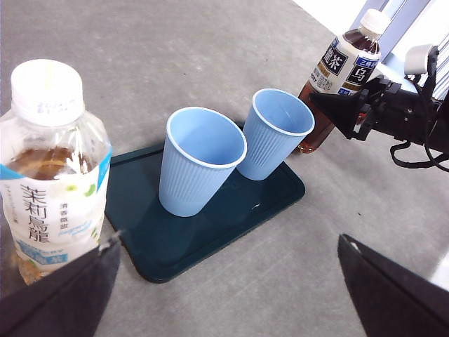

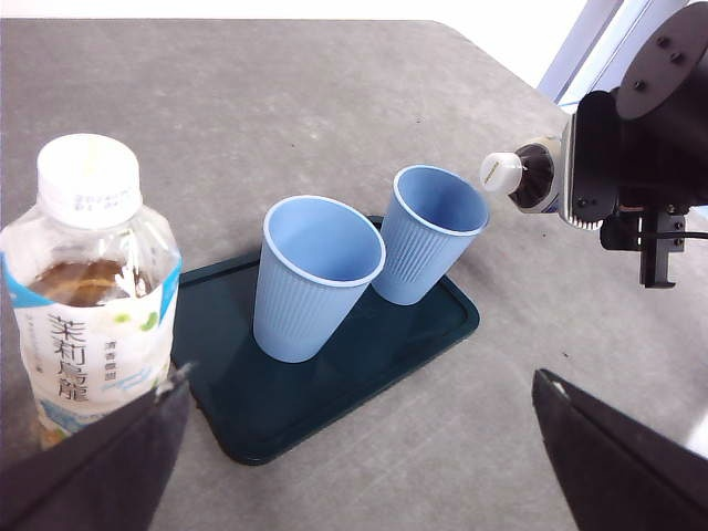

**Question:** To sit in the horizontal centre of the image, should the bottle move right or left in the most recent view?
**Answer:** Right

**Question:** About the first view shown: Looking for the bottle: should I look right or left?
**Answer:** Right

